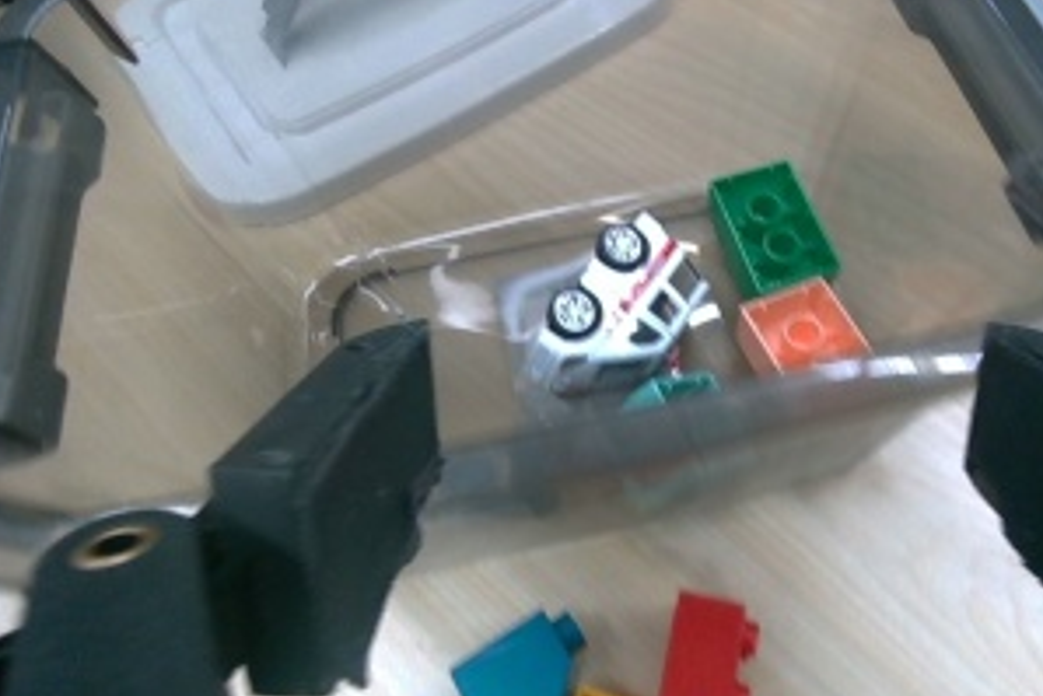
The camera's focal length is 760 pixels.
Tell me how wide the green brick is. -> ~3.5 centimeters
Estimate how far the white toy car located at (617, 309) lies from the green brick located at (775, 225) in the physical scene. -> ~7.4 centimeters
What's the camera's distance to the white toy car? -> ~23.8 centimeters
